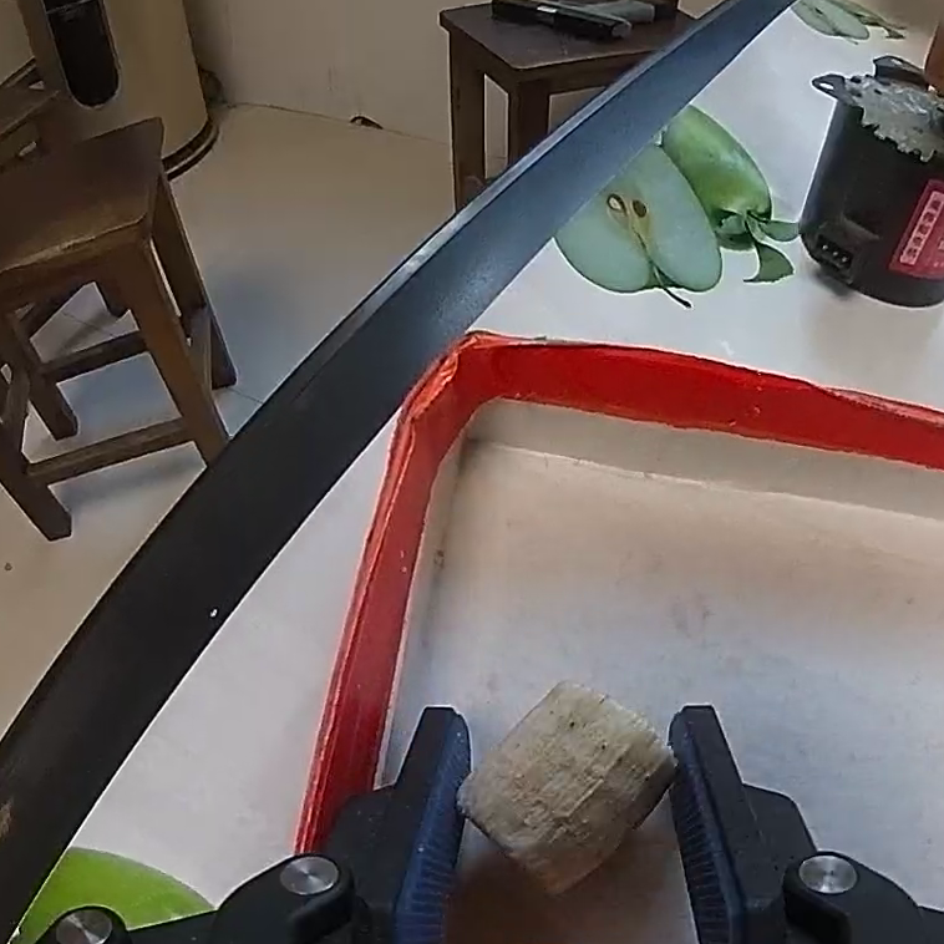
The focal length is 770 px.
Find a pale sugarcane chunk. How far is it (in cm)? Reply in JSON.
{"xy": [568, 800], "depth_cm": 10.3}
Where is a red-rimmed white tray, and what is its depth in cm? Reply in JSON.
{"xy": [780, 407], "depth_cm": 14.4}
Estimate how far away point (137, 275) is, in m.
0.712
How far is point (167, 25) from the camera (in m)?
1.242
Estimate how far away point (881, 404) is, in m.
0.142
